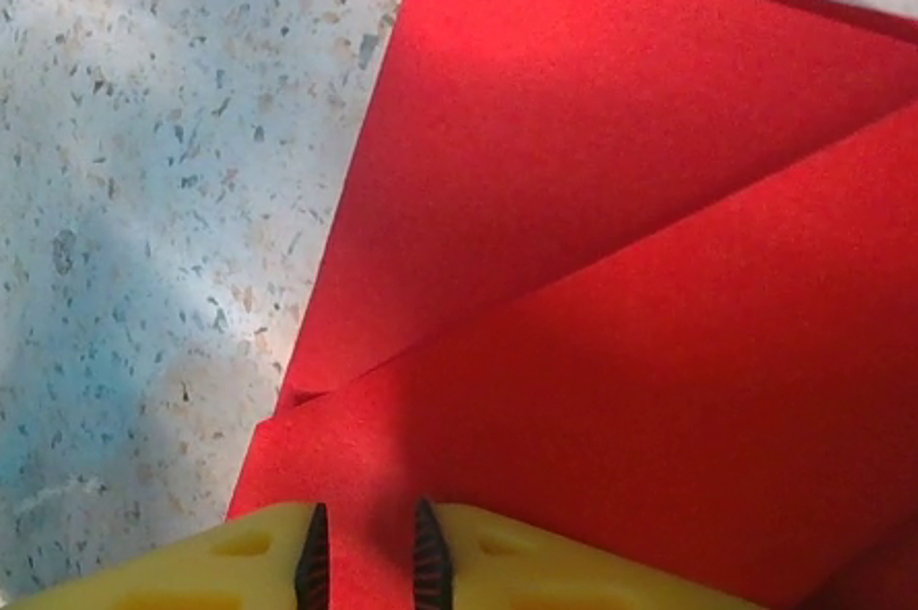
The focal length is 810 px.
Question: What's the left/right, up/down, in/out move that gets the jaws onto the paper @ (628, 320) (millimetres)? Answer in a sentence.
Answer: My fingers reach the paper @ (628, 320) once I move 24 mm right, 32 mm up and 3 mm back.

